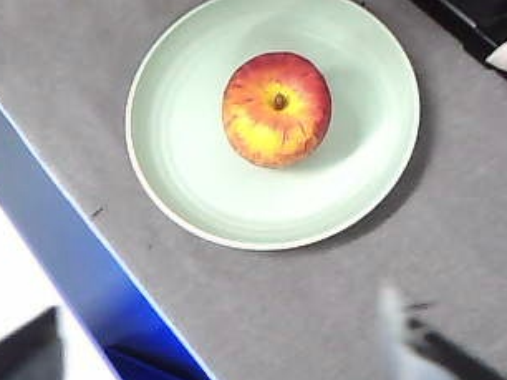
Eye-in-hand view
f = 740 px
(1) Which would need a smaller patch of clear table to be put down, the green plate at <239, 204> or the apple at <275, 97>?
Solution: the apple
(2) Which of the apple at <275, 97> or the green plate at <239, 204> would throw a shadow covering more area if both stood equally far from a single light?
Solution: the green plate
